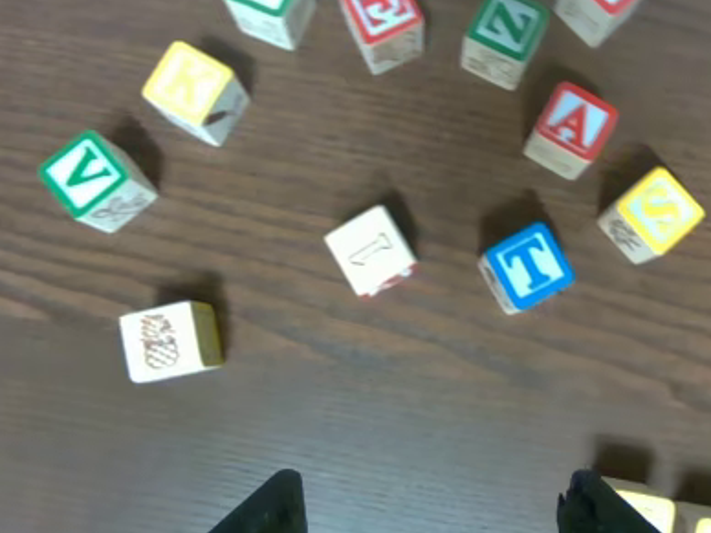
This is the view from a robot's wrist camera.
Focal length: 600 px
1. According to the camera on the gripper, do we move up or down to point at the yellow block at pixel (191,77)? Return JSON.
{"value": "up"}
2. Quick one: depth of the pale block at pixel (171,337), in cm? Return JSON.
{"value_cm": 25.3}
3. Quick one: lateral offset from the jaws to the pale block at pixel (171,337), in cm? Return JSON. Positive means right.
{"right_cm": -10.9}
4. how far in front of the tool tip is the yellow block at pixel (191,77), along the approach
I need it in cm. Return JSON.
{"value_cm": 20.9}
5. sideways move needed to align with the yellow block at pixel (191,77), in cm? Return JSON. Count right as positive.
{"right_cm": -10.6}
